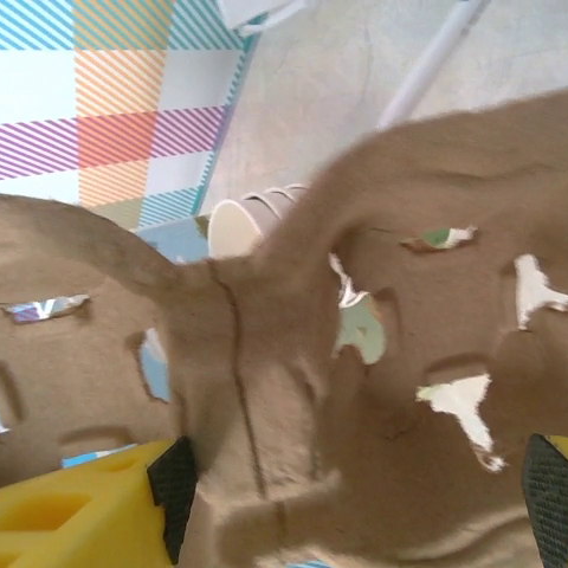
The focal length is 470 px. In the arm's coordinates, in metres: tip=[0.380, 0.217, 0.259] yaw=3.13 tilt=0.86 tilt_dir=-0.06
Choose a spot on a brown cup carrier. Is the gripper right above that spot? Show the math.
Brown cup carrier: pixel (324, 464)
Spot straight below the gripper: (519, 354)
Gap right in the image ≈ -0.008 m
Gap up in the image ≈ -0.006 m
Image right, in the arm's axes = (cos(yaw), sin(yaw)) = (cos(3.13), sin(3.13)) = (-1.000, 0.012)
Image up, in the arm's axes = (-sin(yaw), cos(yaw)) = (-0.012, -1.000)
Move = gap right × image right + gap up × image up = -0.008 × (-1.000, 0.012) + (-0.006) × (-0.012, -1.000) = (0.008, 0.006) m
Target = tip + move = (0.380, 0.217) + (0.008, 0.006) = (0.388, 0.223) m
Distance to move = √(0.008² + 0.006²) = 0.010 m
Lined up (within 0.02 m)? 0.010 < 0.02, so yes
